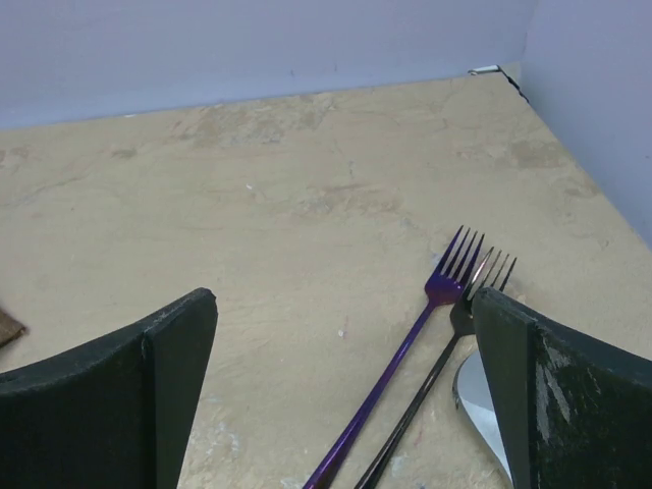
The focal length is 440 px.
between the shiny spoon bowl located at x=479, y=402 and the purple fork located at x=408, y=346 which is further from camera
=> the purple fork
Depth of pixel x=568, y=94 minus depth of the darker fork located at x=438, y=367? Report lengths in centimetres. A rough figure will do.
=> 17 centimetres
Is it more than 50 centimetres from the camera to pixel x=157, y=218?
=> no
Measure the purple fork located at x=408, y=346 to pixel x=5, y=70, straight line. Report lengths in centimetres. A rough figure will do.
=> 47 centimetres
Please report the distance between the lens and pixel x=18, y=33. Report lengths in centimetres. A rough figure will do.
=> 43 centimetres
Is pixel x=5, y=70 at a shallower depth than pixel x=179, y=433?
=> no
